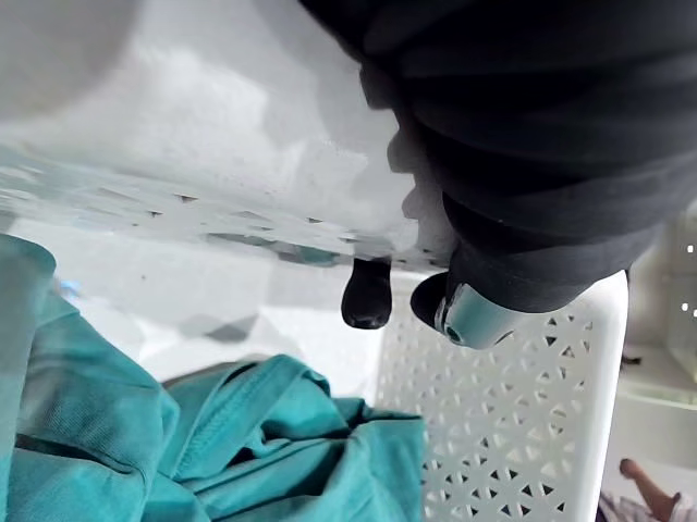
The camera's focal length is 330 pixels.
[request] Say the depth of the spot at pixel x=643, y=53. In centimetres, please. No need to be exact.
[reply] about 3 centimetres
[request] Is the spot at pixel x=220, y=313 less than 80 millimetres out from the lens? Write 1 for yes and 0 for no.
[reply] 0
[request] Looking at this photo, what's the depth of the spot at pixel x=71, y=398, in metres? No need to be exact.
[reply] about 0.12 metres
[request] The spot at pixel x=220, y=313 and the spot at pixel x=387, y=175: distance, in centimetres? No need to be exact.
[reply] about 16 centimetres
